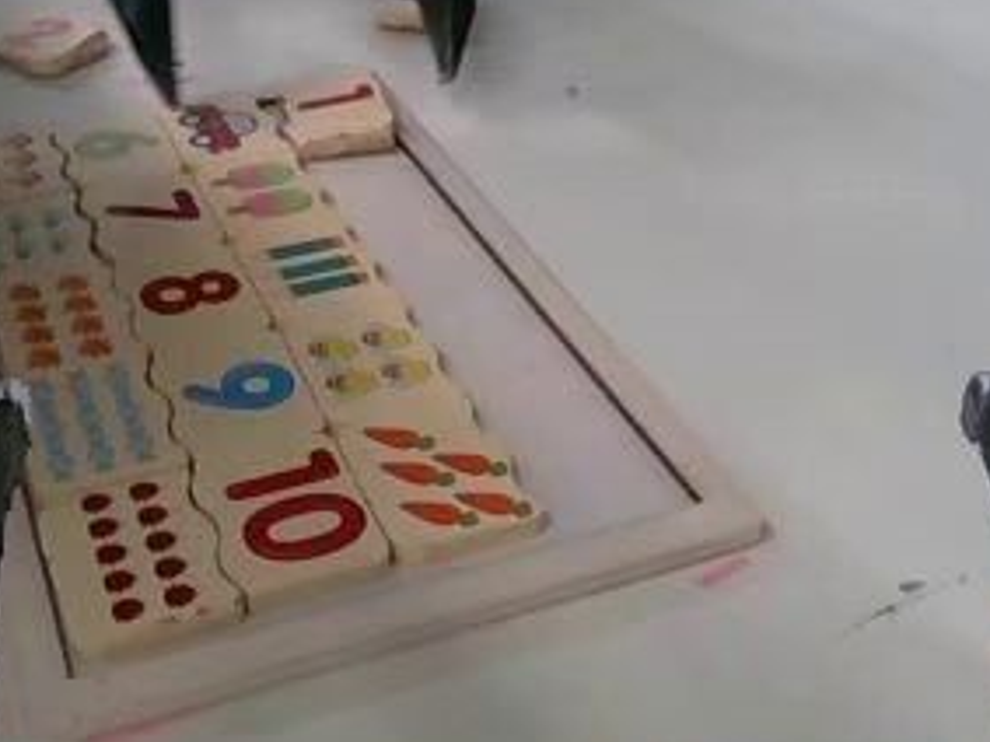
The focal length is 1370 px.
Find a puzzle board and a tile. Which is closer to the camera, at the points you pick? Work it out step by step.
Puzzle board: pixel (481, 358), depth ~ 28.0 cm
Tile: pixel (131, 551), depth ~ 23.3 cm
Comparison: 23.3 < 28.0
Answer: tile
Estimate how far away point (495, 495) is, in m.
0.244
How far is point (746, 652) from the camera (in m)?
0.220
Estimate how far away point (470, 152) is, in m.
0.356
